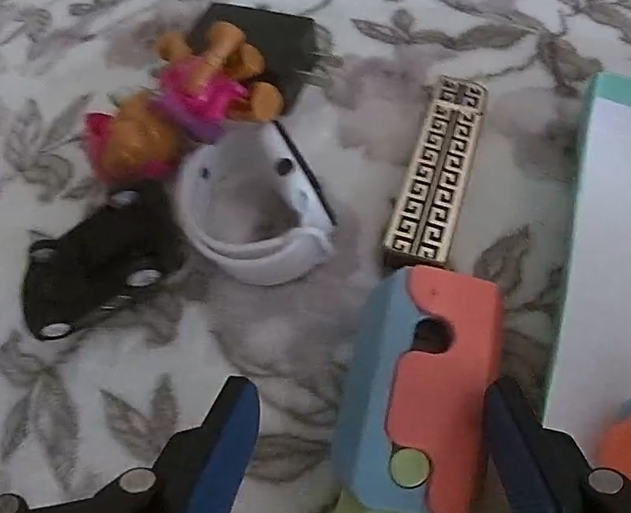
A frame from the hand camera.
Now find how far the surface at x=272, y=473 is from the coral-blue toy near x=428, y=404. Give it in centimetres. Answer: about 5.5 centimeters
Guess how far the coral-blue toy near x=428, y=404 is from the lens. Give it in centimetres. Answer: about 11.9 centimeters
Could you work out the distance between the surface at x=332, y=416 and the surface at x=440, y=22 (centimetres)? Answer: about 18.4 centimeters
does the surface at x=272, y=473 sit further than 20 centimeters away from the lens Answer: no
